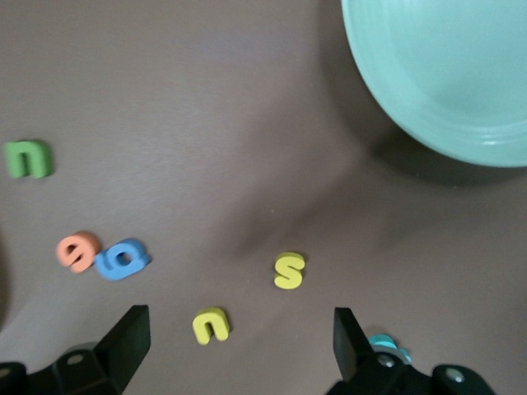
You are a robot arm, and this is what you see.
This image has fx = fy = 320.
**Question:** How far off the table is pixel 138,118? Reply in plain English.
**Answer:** Its height is 0 millimeters.

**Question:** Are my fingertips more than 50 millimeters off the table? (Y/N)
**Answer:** Y

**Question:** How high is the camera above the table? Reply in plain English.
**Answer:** It's 211 millimeters up.

